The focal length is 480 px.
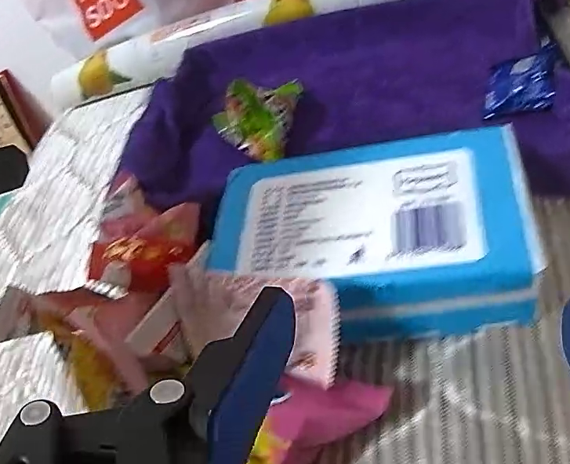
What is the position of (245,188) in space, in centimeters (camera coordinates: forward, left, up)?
(26.3, 2.2, 2.3)

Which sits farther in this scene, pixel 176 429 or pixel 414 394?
pixel 414 394

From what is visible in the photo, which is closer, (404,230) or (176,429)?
(176,429)

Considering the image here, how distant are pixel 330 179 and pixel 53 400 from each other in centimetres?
25.3

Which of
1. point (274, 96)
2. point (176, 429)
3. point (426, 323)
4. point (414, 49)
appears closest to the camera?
point (176, 429)

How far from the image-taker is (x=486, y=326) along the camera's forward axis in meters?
0.217

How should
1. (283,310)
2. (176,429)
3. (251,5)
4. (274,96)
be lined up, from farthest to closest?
(251,5), (274,96), (283,310), (176,429)

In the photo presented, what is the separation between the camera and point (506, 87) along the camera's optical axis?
0.291m

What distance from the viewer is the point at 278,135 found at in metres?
0.337

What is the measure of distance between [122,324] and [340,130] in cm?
20.7

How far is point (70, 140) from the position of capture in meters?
0.523

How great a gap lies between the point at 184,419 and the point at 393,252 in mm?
141

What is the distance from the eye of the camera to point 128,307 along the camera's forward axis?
24.5 cm

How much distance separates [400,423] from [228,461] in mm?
156

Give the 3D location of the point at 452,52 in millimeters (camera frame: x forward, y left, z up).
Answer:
(356, -132, 146)

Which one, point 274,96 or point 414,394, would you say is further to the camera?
point 274,96

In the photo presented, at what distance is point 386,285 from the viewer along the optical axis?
19.9cm

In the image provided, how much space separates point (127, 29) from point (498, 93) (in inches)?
15.78

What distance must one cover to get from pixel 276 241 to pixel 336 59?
0.792 feet

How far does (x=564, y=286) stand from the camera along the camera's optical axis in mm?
217

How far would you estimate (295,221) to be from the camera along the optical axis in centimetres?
23.4

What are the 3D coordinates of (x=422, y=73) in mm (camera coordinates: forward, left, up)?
(354, -106, 125)

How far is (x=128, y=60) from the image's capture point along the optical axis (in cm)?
48.8
